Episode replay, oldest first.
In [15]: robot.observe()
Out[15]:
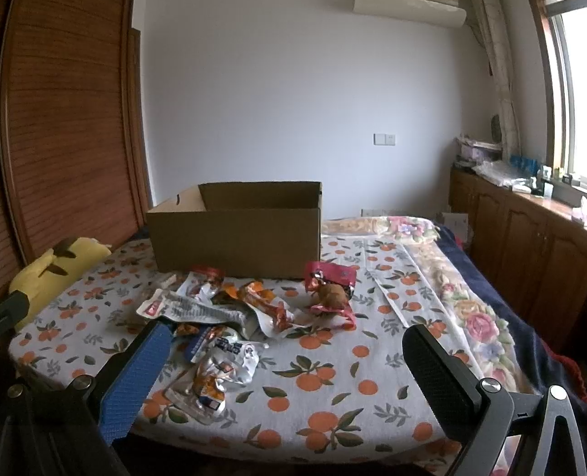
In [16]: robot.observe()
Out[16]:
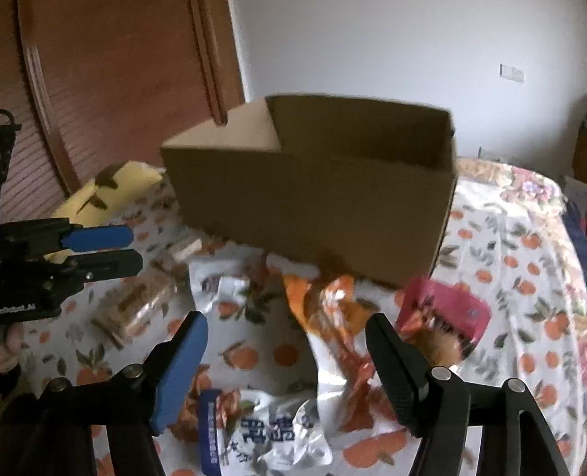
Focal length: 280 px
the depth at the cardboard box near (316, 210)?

23.6 centimetres

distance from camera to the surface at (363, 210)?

21.4 centimetres

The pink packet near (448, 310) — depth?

18.5 centimetres

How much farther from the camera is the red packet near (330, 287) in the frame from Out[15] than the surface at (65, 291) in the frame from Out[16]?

26.0 centimetres

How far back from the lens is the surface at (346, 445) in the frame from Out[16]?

12.9 centimetres

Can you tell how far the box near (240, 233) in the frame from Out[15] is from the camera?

44.1 centimetres

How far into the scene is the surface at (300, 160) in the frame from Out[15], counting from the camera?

209.4 centimetres

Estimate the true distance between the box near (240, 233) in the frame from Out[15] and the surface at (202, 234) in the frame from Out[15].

6.6 centimetres

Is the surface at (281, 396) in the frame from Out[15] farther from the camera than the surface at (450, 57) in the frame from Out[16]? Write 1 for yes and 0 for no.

0

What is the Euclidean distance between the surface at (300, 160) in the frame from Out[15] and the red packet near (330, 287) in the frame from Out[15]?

184.1 centimetres

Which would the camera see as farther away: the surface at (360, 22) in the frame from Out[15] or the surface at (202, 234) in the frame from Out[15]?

the surface at (360, 22) in the frame from Out[15]

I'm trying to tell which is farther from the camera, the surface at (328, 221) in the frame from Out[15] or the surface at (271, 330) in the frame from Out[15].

the surface at (328, 221) in the frame from Out[15]

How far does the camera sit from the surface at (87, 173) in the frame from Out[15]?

85.4 centimetres

